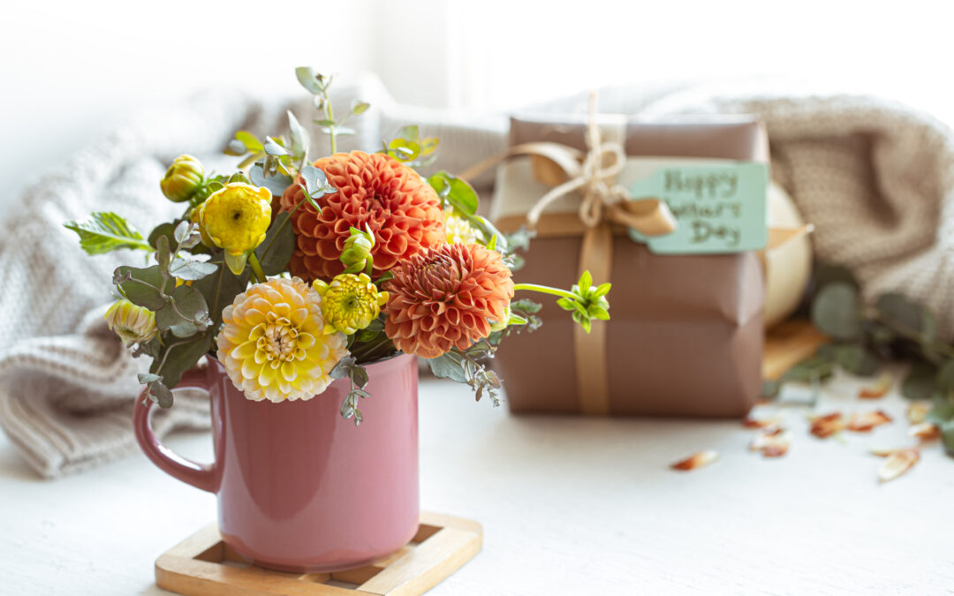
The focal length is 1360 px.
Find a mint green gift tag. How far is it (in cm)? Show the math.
Position in the image: (708, 207)
Endpoints: (633, 199), (766, 207)
Apparent size = √((766 − 633)² + (207 − 199)²) = 133 px
Actual size ≈ 7.6 cm
Depth = focal length × actual size / apparent size = 1360 × 7.6 / 133 = 77.7 cm
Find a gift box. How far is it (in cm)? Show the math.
Position in the image: (648, 297)
Endpoints: (597, 122), (660, 414)
Apparent size = √((660 − 597)² + (414 − 122)²) = 299 px
Actual size ≈ 17.2 cm
Depth = focal length × actual size / apparent size = 1360 × 17.2 / 299 = 78.2 cm
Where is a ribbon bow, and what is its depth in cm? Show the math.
Position in the image: (599, 184)
Endpoints: (528, 144), (662, 234)
Apparent size = √((662 − 528)² + (234 − 144)²) = 161 px
Actual size ≈ 9.2 cm
Depth = focal length × actual size / apparent size = 1360 × 9.2 / 161 = 77.7 cm
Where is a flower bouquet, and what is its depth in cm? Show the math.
Position in the image: (314, 308)
Endpoints: (143, 441), (472, 190)
Apparent size = √((472 − 143)² + (441 − 190)²) = 414 px
Actual size ≈ 17.5 cm
Depth = focal length × actual size / apparent size = 1360 × 17.5 / 414 = 57.5 cm
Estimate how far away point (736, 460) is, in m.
0.748
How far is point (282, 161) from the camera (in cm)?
59.6
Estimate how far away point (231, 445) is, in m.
0.602
